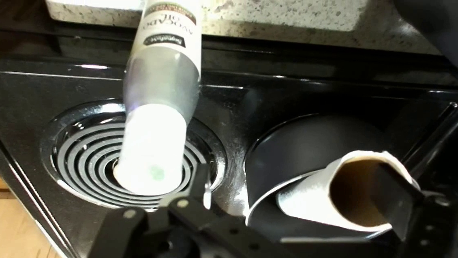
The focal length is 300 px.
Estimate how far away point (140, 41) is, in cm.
21.2
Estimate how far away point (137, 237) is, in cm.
9.9
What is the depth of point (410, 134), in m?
0.390
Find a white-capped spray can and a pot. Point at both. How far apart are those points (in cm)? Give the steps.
White-capped spray can: at (162, 81), depth ≈ 18.6 cm
Pot: at (300, 142), depth ≈ 32.3 cm
Difference across the image ≈ 12.1 cm
Depth difference = 32.3 − 18.6 = 13.7 cm
Total distance = √(difference across the image² + depth difference²) = √(12.1² + 13.7²) = 18.3 cm
